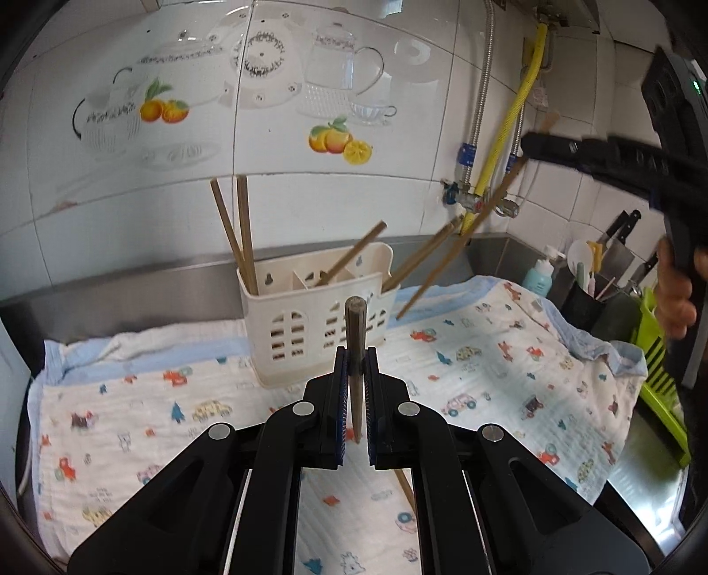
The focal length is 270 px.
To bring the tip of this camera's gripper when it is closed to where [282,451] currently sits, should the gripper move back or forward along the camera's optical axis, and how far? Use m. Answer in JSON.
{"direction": "back", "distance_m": 0.072}

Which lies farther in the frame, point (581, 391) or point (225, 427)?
point (581, 391)

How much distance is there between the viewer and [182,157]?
256 millimetres

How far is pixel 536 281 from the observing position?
0.521m

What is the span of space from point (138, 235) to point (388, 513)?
0.441 metres

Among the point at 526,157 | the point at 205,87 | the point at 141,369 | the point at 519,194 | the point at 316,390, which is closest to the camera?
the point at 316,390

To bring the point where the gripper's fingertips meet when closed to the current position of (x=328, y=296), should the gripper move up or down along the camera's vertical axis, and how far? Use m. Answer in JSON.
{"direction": "up", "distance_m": 0.025}

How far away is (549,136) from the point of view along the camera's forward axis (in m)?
0.122

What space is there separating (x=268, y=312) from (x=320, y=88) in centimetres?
28.9

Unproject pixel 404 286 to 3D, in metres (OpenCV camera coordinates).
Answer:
(0.093, 0.000, 0.530)

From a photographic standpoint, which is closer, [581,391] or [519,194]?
[581,391]

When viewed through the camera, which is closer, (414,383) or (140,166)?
(140,166)

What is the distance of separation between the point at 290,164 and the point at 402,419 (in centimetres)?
34.4

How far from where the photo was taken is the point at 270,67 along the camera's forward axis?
0.242 m

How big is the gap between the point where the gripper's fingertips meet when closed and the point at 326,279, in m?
0.139

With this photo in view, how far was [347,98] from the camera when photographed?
311 mm

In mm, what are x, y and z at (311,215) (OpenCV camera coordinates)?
(-67, -104, 390)

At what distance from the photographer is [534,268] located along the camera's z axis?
1.739ft

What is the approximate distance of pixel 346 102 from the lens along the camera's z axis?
1.030 feet

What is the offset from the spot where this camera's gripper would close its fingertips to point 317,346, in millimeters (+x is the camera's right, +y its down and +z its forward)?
(-46, 36, 182)

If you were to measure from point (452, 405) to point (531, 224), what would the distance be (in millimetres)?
521

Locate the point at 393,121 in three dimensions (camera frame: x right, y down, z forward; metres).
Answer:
(0.055, -0.251, 0.359)

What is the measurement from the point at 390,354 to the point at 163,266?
0.347m

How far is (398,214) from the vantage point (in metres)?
0.463

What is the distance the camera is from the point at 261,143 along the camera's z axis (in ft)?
0.978

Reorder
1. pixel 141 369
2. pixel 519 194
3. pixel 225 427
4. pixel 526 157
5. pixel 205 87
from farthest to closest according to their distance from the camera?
1. pixel 519 194
2. pixel 141 369
3. pixel 205 87
4. pixel 526 157
5. pixel 225 427

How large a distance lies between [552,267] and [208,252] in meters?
0.678
